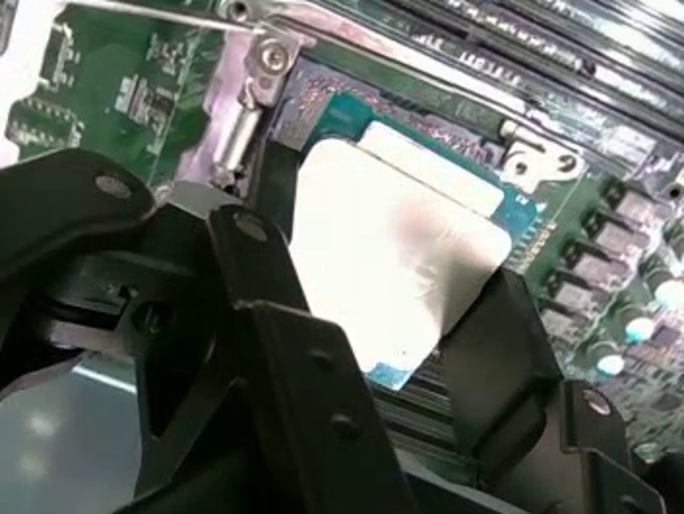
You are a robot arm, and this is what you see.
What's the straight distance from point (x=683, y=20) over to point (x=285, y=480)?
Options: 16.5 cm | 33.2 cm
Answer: 16.5 cm
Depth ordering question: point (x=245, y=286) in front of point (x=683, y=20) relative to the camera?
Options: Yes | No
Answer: Yes
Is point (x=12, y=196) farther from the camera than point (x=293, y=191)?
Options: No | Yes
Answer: No
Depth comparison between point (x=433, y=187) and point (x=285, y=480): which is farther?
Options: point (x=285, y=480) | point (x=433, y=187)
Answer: point (x=433, y=187)
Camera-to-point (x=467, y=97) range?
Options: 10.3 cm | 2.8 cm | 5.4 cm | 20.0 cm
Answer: 20.0 cm
